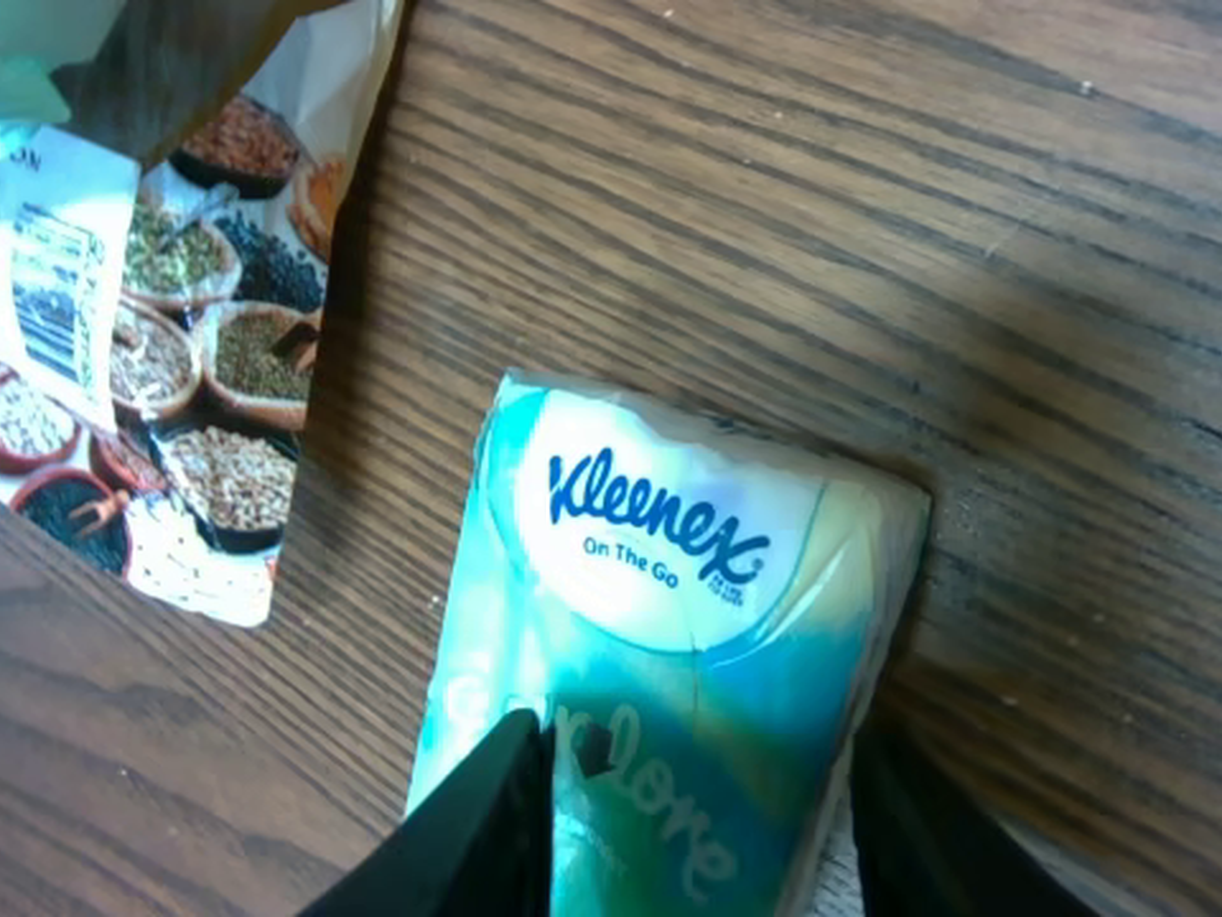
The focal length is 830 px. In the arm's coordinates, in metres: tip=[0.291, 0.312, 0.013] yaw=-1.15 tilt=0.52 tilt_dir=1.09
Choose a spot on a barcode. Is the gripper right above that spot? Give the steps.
Barcode: at (57, 245)
Going straight down, the gripper lands at: (723, 758)
Offset right in the picture ~ -0.093 m
Offset up in the picture ~ 0.062 m
Picture right, in the arm's axes = (cos(yaw), sin(yaw)) = (cos(-1.15), sin(-1.15)) = (0.408, -0.913)
Picture up, in the arm's axes = (-sin(yaw), cos(yaw)) = (0.913, 0.408)
Move = offset right * picture right + offset up * picture up = -0.093 * (0.408, -0.913) + 0.062 * (0.913, 0.408) = (0.019, 0.110) m
Target = tip + move = (0.291, 0.312) + (0.019, 0.110) = (0.310, 0.422) m
Distance to move = sqrt(0.019**2 + 0.110**2) = 0.112 m
Lined up (within 0.02 m)? 0.112 >= 0.02, so no
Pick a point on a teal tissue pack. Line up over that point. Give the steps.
Teal tissue pack: at (691, 556)
Going straight down, the gripper lands at: (723, 758)
Offset right in the picture ~ -0.001 m
Offset up in the picture ~ 0.024 m
Picture right, in the arm's axes = (cos(yaw), sin(yaw)) = (cos(-1.15), sin(-1.15)) = (0.408, -0.913)
Picture up, in the arm's axes = (-sin(yaw), cos(yaw)) = (0.913, 0.408)
Move = offset right * picture right + offset up * picture up = -0.001 * (0.408, -0.913) + 0.024 * (0.913, 0.408) = (0.022, 0.011) m
Target = tip + move = (0.291, 0.312) + (0.022, 0.011) = (0.313, 0.323) m
Distance to move = sqrt(0.022**2 + 0.011**2) = 0.025 m
Already lined up (within 0.02 m)? 0.025 >= 0.02, so no
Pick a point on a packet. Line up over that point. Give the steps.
Packet: at (118, 332)
Going straight down, the gripper lands at: (723, 758)
Offset right in the picture ~ -0.086 m
Offset up in the picture ~ 0.050 m
Picture right, in the arm's axes = (cos(yaw), sin(yaw)) = (cos(-1.15), sin(-1.15)) = (0.408, -0.913)
Picture up, in the arm's axes = (-sin(yaw), cos(yaw)) = (0.913, 0.408)
Move = offset right * picture right + offset up * picture up = -0.086 * (0.408, -0.913) + 0.050 * (0.913, 0.408) = (0.011, 0.099) m
Target = tip + move = (0.291, 0.312) + (0.011, 0.099) = (0.302, 0.411) m
Distance to move = sqrt(0.011**2 + 0.099**2) = 0.100 m
Already lined up (within 0.02 m)? 0.100 >= 0.02, so no
